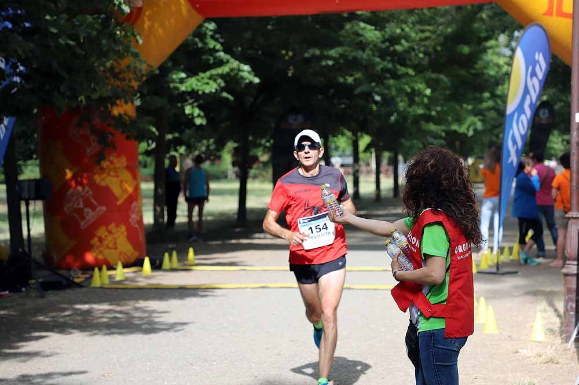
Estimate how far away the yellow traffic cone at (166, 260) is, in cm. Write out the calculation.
Edge pixels: (166, 251), (166, 269)
True span ≈ 29.4 cm
Span in pixels = 269 - 251 = 18 px
Focal length ≈ 860 px
Distance from the camera = focal length × true span / span in pixels = 860 × 29.4 / 18 = 1404.7 cm
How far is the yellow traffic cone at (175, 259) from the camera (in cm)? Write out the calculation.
Edge pixels: (173, 250), (175, 268)
True span ≈ 30.2 cm
Span in pixels = √((175 - 173)² + (268 - 250)²) = 18 px
Distance from the camera = focal length × true span / span in pixels = 860 × 30.2 / 18 = 1442.9 cm
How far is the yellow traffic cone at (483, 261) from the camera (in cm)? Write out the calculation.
Edge pixels: (483, 252), (483, 269)
True span ≈ 26.5 cm
Span in pixels = 269 - 252 = 17 px
Distance from the camera = focal length × true span / span in pixels = 860 × 26.5 / 17 = 1340.6 cm
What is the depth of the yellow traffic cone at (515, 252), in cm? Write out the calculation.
Edge pixels: (515, 243), (515, 259)
True span ≈ 28.5 cm
Span in pixels = 259 - 243 = 16 px
Distance from the camera = focal length × true span / span in pixels = 860 × 28.5 / 16 = 1531.9 cm
